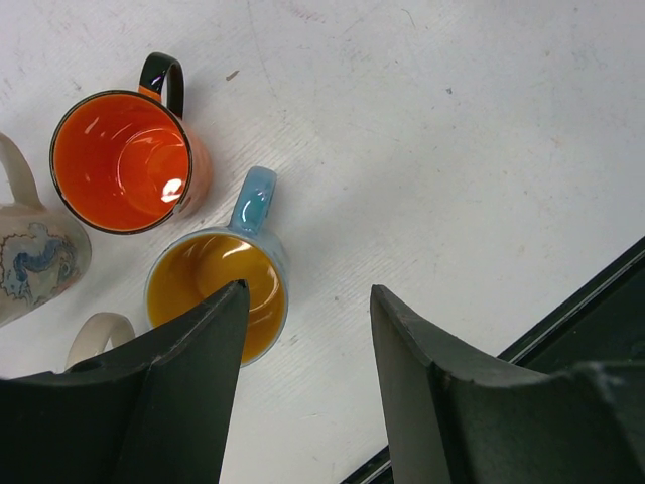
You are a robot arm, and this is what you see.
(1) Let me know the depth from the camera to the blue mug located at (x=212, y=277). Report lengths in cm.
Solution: around 33.3 centimetres
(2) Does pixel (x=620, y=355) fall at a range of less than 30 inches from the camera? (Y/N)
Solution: Y
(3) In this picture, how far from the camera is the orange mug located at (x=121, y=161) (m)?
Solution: around 0.314 metres
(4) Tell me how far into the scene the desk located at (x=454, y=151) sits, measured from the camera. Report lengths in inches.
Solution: around 13.6 inches
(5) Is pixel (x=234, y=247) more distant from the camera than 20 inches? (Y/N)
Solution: N
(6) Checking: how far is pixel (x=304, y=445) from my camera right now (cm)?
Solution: around 36.5 centimetres
